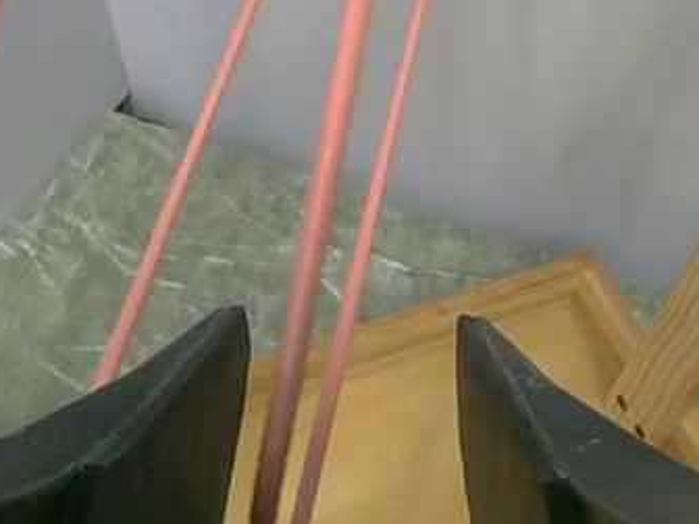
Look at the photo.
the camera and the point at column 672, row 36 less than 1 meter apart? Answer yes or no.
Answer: yes
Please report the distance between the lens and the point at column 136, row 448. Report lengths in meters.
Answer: 0.087
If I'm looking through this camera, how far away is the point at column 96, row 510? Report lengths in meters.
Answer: 0.075
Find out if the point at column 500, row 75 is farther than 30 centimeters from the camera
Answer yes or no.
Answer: yes
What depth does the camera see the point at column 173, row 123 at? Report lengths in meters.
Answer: 0.777
